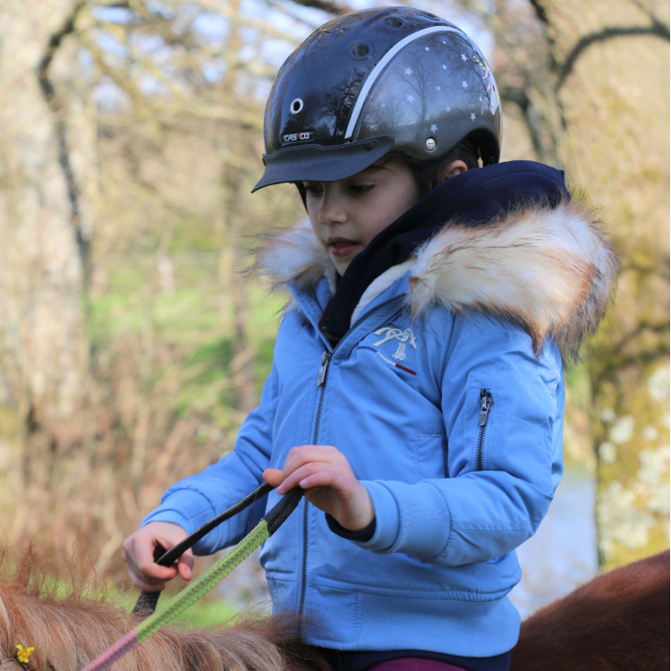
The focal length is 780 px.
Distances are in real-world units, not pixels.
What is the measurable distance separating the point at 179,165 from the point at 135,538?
405 inches

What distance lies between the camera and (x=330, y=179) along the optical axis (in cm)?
192

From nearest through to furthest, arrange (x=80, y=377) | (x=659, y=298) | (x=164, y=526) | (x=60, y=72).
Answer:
(x=164, y=526), (x=659, y=298), (x=80, y=377), (x=60, y=72)

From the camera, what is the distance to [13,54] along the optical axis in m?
7.47

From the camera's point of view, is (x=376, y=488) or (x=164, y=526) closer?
(x=376, y=488)

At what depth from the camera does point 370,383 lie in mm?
1879

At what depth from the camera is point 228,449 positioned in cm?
721

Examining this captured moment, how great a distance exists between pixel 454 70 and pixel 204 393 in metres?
5.64

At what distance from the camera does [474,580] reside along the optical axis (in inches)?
71.0

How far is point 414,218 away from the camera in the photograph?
6.43 feet

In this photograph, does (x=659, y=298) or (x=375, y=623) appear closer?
(x=375, y=623)

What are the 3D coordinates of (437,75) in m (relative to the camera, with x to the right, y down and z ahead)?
(0.28, -0.70, 2.10)

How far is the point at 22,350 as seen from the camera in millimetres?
6543

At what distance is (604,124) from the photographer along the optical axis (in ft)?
16.3

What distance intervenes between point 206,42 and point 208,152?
9.73 feet

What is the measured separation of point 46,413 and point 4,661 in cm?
540

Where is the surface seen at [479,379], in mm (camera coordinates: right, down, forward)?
(319, 98, 1715)

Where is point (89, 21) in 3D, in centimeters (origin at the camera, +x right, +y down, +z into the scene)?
(-244, -312, 771)

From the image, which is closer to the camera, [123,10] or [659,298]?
[659,298]

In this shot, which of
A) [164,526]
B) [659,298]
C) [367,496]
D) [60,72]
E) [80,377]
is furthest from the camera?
[60,72]

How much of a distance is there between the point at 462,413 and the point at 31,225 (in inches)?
250

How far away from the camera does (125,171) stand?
10711mm

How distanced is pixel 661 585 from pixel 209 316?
8.17 meters
